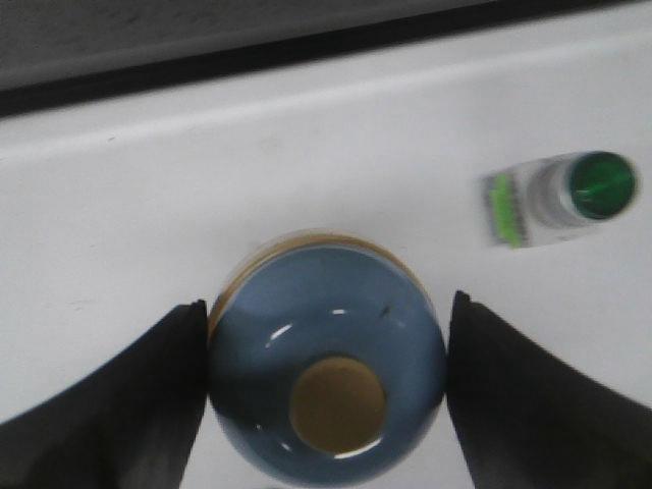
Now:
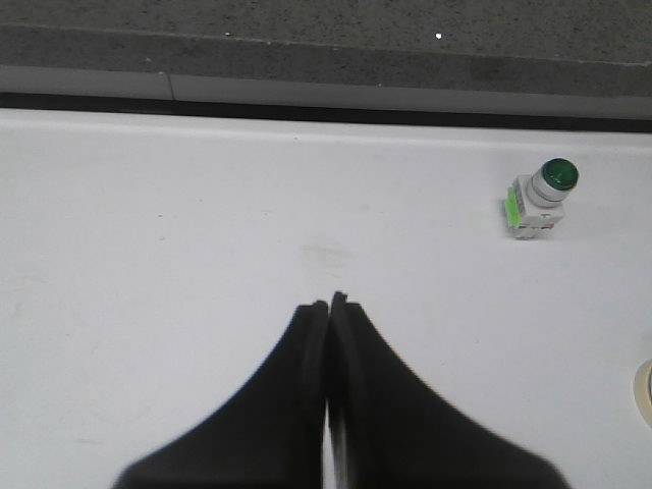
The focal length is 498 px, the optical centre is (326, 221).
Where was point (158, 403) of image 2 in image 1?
out of view
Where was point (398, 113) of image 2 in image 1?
[288, 45]
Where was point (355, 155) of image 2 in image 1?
[222, 150]
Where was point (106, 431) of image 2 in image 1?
out of view
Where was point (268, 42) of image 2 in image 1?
out of view
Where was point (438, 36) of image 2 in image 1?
out of view
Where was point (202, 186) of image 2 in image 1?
out of view
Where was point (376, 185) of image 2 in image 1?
[269, 202]
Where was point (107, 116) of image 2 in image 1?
out of view
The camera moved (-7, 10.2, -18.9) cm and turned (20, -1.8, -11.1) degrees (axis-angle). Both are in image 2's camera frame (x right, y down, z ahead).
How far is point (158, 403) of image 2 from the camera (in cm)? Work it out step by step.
In image 1: out of view, so can't triangulate
Estimated depth ≈ 33.1 cm
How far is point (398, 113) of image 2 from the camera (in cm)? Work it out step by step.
In image 1: (288, 45)
Lens distortion: small
Corrected for the turn = (288, 45) rotated by (-20, 1.8, 11.1) degrees = (322, 223)
Shift in y = 223 − 113 = 110 px
Pixels from centre = 223 − 221 = 2 px
Depth = (focal length × move down − pixels from centre × move ahead) / shift = (498 × 10.2 − 2 × (-18.9)) / 110 = (5079.6 − (-37.8)) / 110 = 5117.4 / 110 = 46.5 cm
